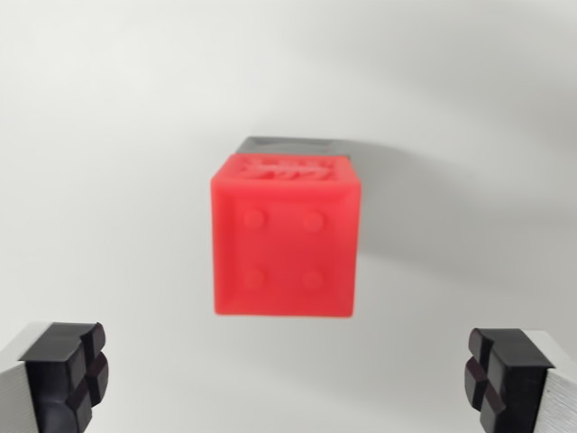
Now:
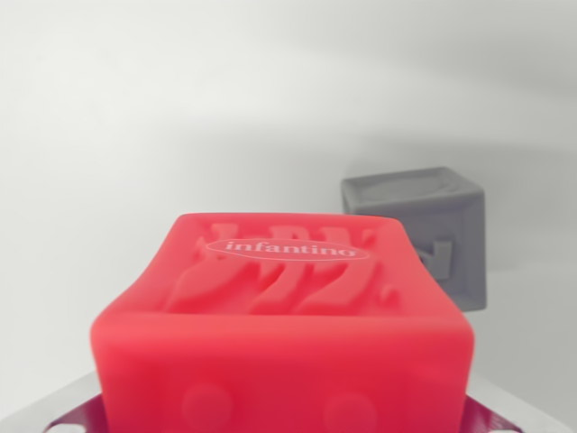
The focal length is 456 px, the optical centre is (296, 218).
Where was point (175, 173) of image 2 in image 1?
[91, 106]
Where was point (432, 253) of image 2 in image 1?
hidden
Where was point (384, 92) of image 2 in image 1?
[293, 61]
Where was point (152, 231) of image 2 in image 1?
[63, 158]
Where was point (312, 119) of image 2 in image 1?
[225, 75]
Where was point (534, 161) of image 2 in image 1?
[419, 146]
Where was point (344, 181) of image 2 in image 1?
[249, 138]
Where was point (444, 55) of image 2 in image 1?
[349, 36]
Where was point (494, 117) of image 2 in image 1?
[388, 101]
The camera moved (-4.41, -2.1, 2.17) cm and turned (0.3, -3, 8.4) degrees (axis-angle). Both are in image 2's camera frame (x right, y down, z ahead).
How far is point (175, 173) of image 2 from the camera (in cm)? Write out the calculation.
Match in image 1: (91, 106)
Lens distortion: small
Without the rotation = (91, 106) rotated by (-0.3, 3, -8.4) degrees = (106, 140)
Shift in x = 106 − 175 = -69 px
Pixels from centre = 106 − 296 = -190 px
Depth = (focal length × move right − pixels from centre × move ahead) / shift = (456 × (-4.41) − (-190) × 2.17) / (-69) = (-2010.96 − (-412.3)) / (-69) = -1598.66 / (-69) = 23.2 cm
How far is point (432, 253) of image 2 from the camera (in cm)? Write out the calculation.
Match in image 1: hidden, so can't triangulate
Estimated depth ≈ 19.5 cm
